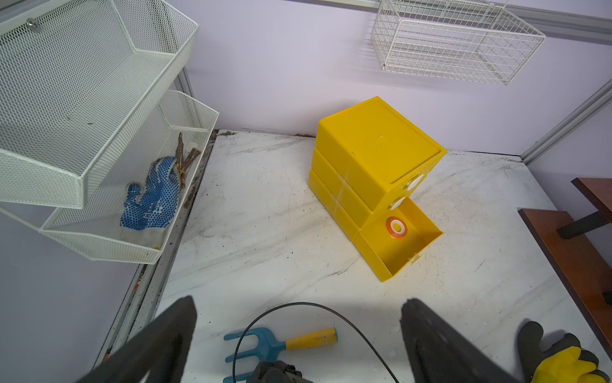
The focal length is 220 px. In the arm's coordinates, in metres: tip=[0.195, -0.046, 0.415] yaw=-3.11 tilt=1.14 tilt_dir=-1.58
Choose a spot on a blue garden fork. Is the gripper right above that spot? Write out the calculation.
Blue garden fork: pixel (268, 349)
Where the gripper would land: (280, 356)
Offset right in the picture ≈ -0.023 m
Offset up in the picture ≈ 0.012 m
Picture right, in the arm's axes = (cos(yaw), sin(yaw)) = (cos(-3.11), sin(-3.11)) = (-1.000, -0.032)
Picture up, in the arm's axes = (-sin(yaw), cos(yaw)) = (0.032, -1.000)
Move = offset right × picture right + offset up × picture up = -0.023 × (-1.000, -0.032) + 0.012 × (0.032, -1.000) = (0.023, -0.011) m
New position = tip + move = (0.195, -0.046) + (0.023, -0.011) = (0.218, -0.057) m
Distance to move = √(0.023² + (-0.011)²) = 0.025 m
Lined up (within 0.02 m)? 0.025 ≥ 0.02, so no
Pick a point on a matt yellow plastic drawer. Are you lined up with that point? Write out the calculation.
Matt yellow plastic drawer: pixel (381, 153)
Where the gripper would land: (280, 356)
Offset right in the picture ≈ 0.175 m
Offset up in the picture ≈ 0.295 m
Picture right, in the arm's axes = (cos(yaw), sin(yaw)) = (cos(-3.11), sin(-3.11)) = (-1.000, -0.032)
Picture up, in the arm's axes = (-sin(yaw), cos(yaw)) = (0.032, -1.000)
Move = offset right × picture right + offset up × picture up = 0.175 × (-1.000, -0.032) + 0.295 × (0.032, -1.000) = (-0.166, -0.301) m
New position = tip + move = (0.195, -0.046) + (-0.166, -0.301) = (0.029, -0.347) m
Distance to move = √((-0.166)² + (-0.301)²) = 0.344 m
Lined up (within 0.02 m)? 0.344 ≥ 0.02, so no
